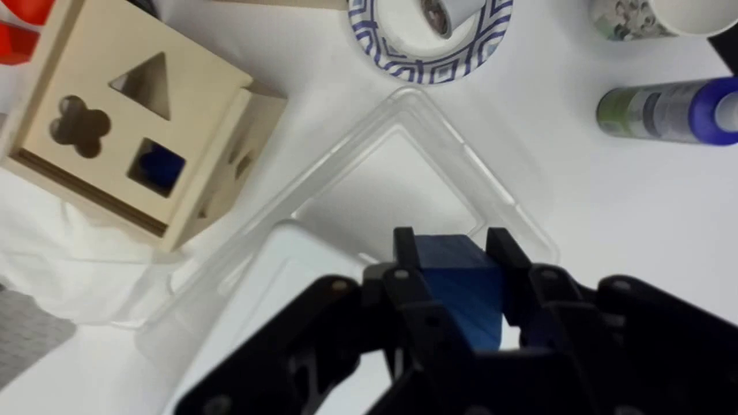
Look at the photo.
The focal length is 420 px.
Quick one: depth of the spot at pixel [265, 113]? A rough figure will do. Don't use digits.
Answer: three hundred sixty-eight millimetres
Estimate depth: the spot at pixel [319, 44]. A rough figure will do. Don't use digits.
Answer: four hundred twenty-two millimetres
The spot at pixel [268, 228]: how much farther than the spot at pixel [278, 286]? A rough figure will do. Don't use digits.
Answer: one hundred twenty-three millimetres
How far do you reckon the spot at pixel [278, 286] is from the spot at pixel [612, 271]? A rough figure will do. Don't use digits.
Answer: three hundred seventy-nine millimetres
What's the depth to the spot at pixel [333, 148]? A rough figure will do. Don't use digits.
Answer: four hundred forty-six millimetres
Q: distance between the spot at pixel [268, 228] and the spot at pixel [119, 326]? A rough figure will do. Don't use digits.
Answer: two hundred ten millimetres
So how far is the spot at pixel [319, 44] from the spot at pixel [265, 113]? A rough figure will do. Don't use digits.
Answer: one hundred four millimetres
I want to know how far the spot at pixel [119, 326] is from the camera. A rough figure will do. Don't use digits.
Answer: four hundred eighty-four millimetres
